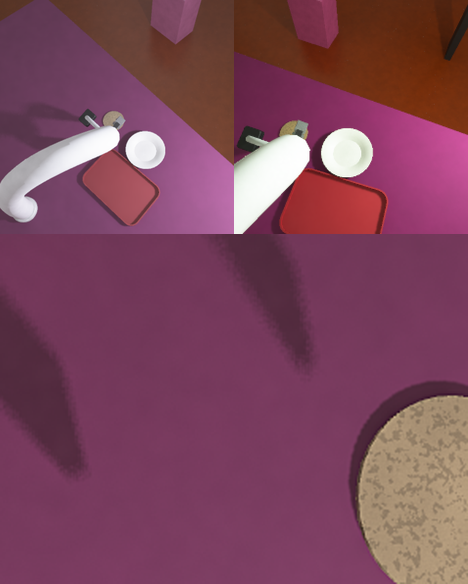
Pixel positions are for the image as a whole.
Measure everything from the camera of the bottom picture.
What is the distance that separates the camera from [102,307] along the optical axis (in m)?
0.204

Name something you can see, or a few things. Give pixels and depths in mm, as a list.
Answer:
- coaster [452,498]: 194 mm

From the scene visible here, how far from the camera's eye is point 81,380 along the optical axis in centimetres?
19.8

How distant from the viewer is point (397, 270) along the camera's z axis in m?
0.216

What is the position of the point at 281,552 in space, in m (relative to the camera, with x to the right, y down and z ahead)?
(0.019, 0.057, 0.190)

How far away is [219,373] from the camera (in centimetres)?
20.2

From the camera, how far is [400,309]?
0.213 metres

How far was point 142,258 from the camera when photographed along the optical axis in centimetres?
20.8

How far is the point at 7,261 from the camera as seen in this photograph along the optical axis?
20.4cm

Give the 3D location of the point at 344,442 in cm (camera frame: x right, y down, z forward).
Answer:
(4.7, 1.4, 20.0)

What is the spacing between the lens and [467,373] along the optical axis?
0.687ft
